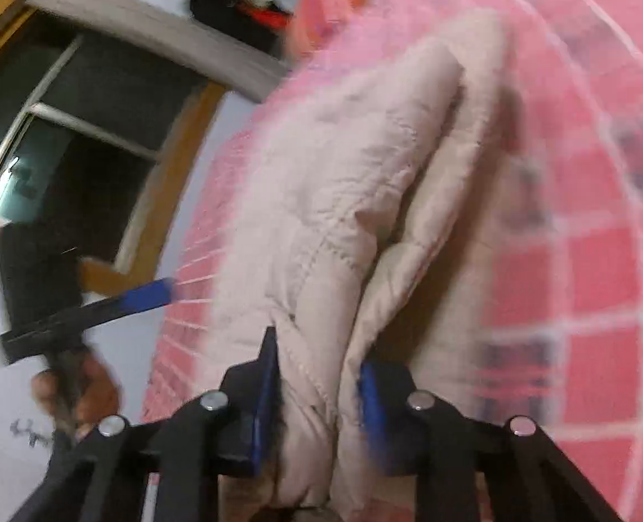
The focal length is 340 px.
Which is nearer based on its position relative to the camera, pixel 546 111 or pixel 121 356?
pixel 546 111

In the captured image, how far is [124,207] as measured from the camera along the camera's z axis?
1.820 metres

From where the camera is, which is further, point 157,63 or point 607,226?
point 157,63

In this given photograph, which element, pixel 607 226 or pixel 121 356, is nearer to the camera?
pixel 607 226

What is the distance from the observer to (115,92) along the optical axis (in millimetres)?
1800

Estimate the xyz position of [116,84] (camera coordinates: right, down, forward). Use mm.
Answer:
(-1392, -1194, 1805)

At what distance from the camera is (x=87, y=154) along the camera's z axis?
1714 millimetres

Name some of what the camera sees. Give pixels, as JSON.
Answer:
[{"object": "jacket", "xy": [336, 235]}]

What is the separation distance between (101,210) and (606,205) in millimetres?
2196

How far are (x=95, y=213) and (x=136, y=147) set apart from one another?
0.495m

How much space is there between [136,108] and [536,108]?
236.2 centimetres

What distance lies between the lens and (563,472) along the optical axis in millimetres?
48

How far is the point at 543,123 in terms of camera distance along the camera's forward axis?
0.595ft

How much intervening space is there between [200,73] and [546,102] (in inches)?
99.41

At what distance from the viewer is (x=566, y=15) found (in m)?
0.172

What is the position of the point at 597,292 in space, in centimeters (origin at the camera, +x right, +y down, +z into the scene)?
(13.8, 1.6, 13.1)

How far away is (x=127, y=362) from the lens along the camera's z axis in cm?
161.1

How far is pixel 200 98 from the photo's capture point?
2.101m
